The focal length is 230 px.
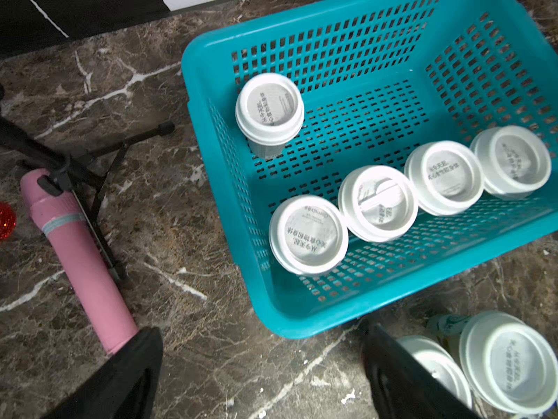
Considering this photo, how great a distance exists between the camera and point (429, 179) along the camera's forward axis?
0.800ft

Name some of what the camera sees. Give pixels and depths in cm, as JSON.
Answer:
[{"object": "pink slim bottle", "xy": [78, 261], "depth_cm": 22.8}]

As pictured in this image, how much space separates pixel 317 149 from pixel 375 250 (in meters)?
0.138

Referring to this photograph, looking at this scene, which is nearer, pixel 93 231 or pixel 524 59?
pixel 93 231

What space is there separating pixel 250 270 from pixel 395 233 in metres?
0.136

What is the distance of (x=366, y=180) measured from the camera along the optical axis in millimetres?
229

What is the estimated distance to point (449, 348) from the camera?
244 millimetres

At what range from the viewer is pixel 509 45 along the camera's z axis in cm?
26.3

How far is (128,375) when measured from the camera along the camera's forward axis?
0.071m

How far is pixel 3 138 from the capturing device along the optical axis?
5.90 inches

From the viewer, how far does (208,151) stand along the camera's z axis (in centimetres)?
19.4

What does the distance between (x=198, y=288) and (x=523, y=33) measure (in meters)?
0.420

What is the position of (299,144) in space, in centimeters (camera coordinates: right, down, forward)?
(2.6, -8.1, 31.2)

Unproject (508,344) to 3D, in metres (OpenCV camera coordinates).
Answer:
(0.196, 0.108, 0.220)

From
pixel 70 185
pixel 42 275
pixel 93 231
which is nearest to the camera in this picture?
pixel 70 185

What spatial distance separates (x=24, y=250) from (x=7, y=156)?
0.120m

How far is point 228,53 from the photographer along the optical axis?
0.748 feet

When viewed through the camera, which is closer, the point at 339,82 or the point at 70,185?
the point at 70,185
